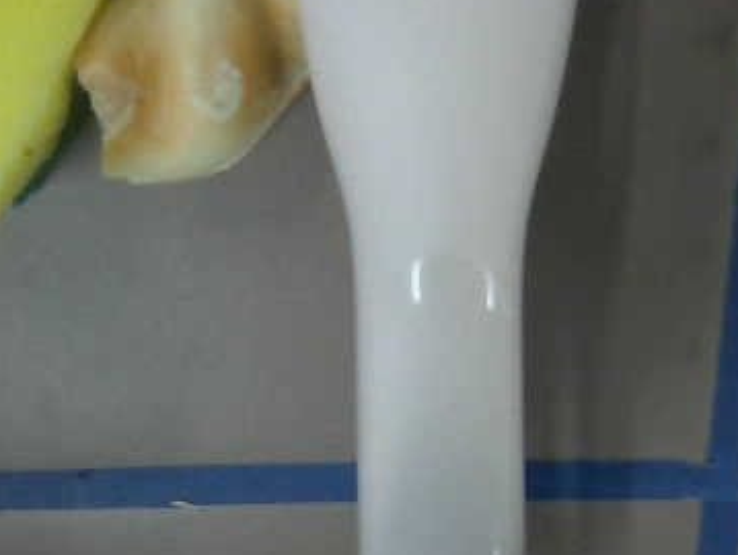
Along the camera's viewing axis, the surface at (642,397) is 20.2 cm out.
Along the camera's viewing axis, the surface at (15,403) is 20.1 cm out.
Along the camera's viewing axis, the surface at (331,463) is 20.5 cm out.
Along the camera's viewing axis, the surface at (570,537) is 21.1 cm out.
Along the camera's viewing axis, the surface at (697,294) is 19.5 cm out.
Along the camera's viewing axis, the surface at (161,225) is 19.1 cm out.
The camera sees the surface at (430,266) at a depth of 12.6 cm.
The surface at (161,225) lies at a distance from the surface at (697,294) of about 10.9 cm.
